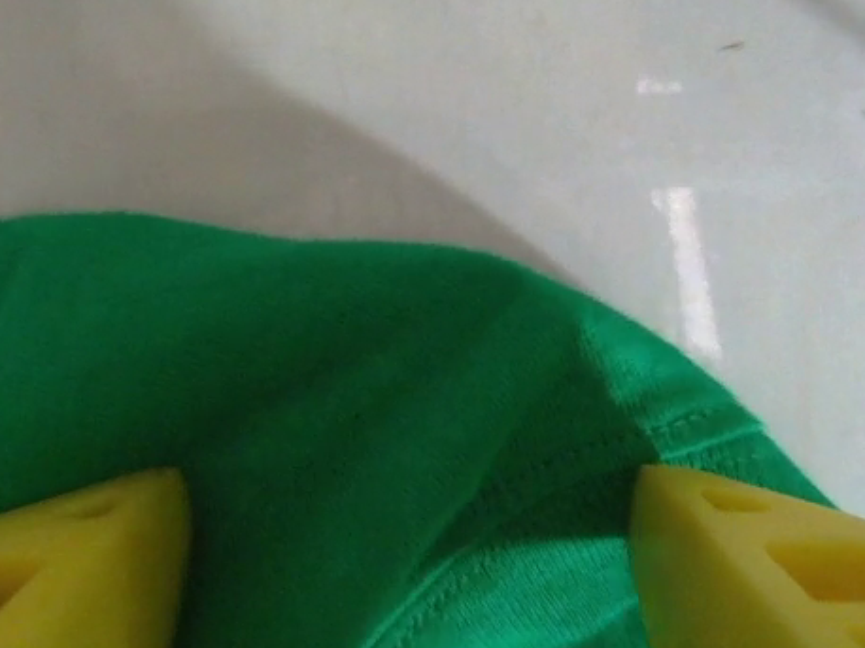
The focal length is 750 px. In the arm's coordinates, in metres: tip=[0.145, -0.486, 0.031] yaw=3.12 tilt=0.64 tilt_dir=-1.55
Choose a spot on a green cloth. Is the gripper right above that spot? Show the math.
Green cloth: at (407, 429)
Where the gripper would land: (410, 506)
Offset right in the image ≈ 0.000 m
Offset up in the image ≈ 0.010 m
Image right, in the arm's axes = (cos(yaw), sin(yaw)) = (cos(3.12), sin(3.12)) = (-1.000, 0.022)
Image up, in the arm's axes = (-sin(yaw), cos(yaw)) = (-0.022, -1.000)
Move = offset right × image right + offset up × image up = 0.000 × (-1.000, 0.022) + 0.010 × (-0.022, -1.000) = (0.000, -0.010) m
Target = tip + move = (0.145, -0.486) + (0.000, -0.010) = (0.145, -0.496) m
Length of the move = √(0.000² + (-0.010)²) = 0.010 m
Lined up (within 0.02 m)? 0.010 < 0.02, so yes
